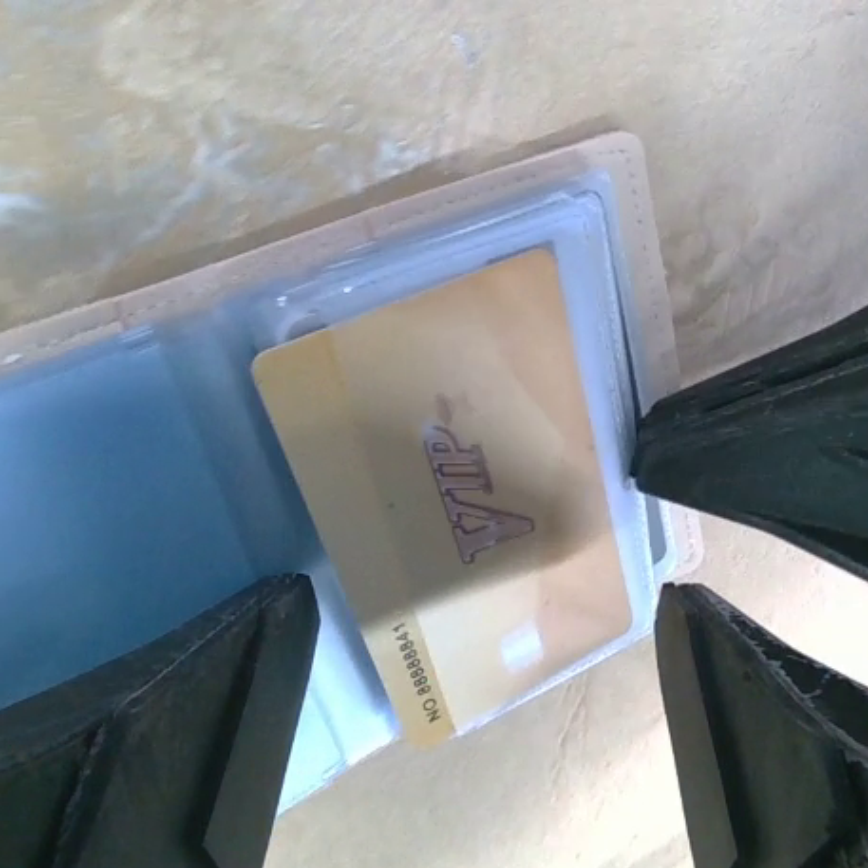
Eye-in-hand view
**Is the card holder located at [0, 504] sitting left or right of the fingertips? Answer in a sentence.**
To bring the tool in line with the card holder located at [0, 504], nudge it left.

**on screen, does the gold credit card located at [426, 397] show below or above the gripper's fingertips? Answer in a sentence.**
In the frame, the gold credit card located at [426, 397] is above the gripper's fingertips.

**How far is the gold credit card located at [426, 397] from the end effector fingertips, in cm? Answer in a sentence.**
Distance from the claw tips to the gold credit card located at [426, 397] is estimated at 3.7 centimetres.

